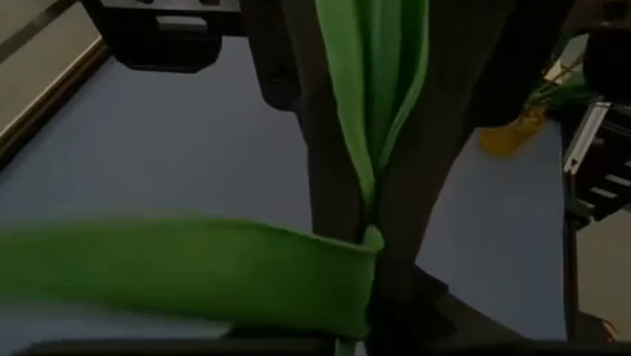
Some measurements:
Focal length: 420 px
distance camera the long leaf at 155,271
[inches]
2.3 in.
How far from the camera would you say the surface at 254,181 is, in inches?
22.2 in.
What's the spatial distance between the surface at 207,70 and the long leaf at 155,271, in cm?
65.4 cm.
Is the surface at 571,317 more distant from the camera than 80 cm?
Nope.
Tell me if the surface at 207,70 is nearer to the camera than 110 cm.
Yep.
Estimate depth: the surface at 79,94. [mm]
600 mm.
